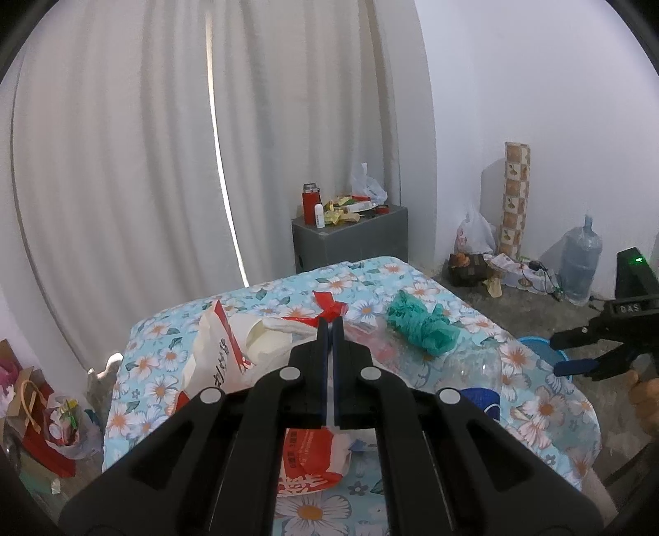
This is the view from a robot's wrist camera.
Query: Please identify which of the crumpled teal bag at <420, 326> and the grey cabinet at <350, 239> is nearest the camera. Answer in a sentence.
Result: Comparing how far the crumpled teal bag at <420, 326> and the grey cabinet at <350, 239> are from the camera, the nearer is the crumpled teal bag.
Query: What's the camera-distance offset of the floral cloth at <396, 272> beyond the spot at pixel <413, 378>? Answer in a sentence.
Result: The extra depth of the floral cloth at <396, 272> over the spot at pixel <413, 378> is 26.9cm.
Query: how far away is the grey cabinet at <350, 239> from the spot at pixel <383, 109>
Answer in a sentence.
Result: As the crow flies, the spot at pixel <383, 109> to the grey cabinet at <350, 239> is 88.7cm.
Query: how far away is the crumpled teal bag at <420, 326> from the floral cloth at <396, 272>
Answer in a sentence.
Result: distance from the floral cloth at <396, 272> to the crumpled teal bag at <420, 326> is roughly 24.0cm
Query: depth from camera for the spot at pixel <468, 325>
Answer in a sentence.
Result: As far as I can tell, the spot at pixel <468, 325> is 35.2cm from the camera.
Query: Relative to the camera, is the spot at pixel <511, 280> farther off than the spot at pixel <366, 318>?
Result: yes
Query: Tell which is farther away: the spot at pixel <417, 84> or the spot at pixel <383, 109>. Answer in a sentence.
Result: Between the spot at pixel <383, 109> and the spot at pixel <417, 84>, the one that lies farther from the camera is the spot at pixel <383, 109>.
